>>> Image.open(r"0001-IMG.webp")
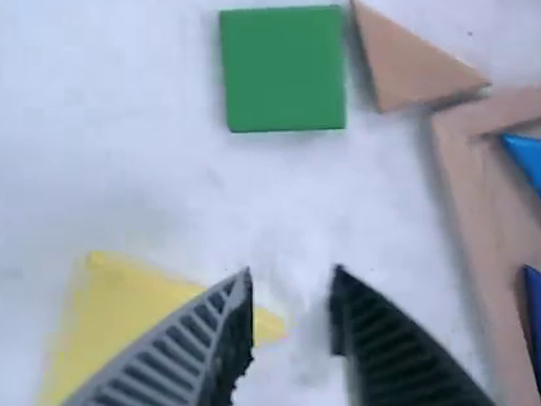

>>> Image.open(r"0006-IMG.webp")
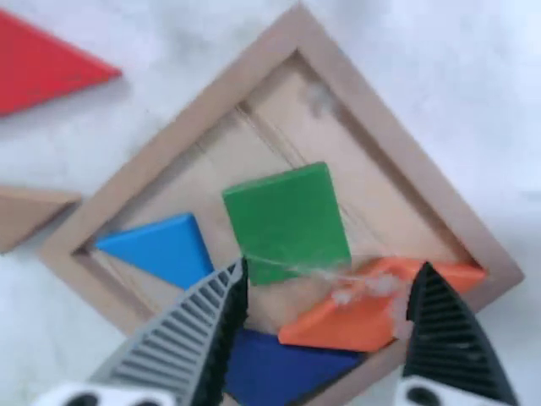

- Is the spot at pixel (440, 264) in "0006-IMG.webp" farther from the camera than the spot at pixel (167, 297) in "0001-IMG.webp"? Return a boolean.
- false
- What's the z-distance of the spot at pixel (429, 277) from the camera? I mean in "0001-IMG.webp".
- roughly 188 millimetres
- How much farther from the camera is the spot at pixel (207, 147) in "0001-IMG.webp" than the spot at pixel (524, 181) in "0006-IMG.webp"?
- 55 millimetres
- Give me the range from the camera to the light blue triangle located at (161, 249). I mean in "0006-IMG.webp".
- roughly 137 millimetres
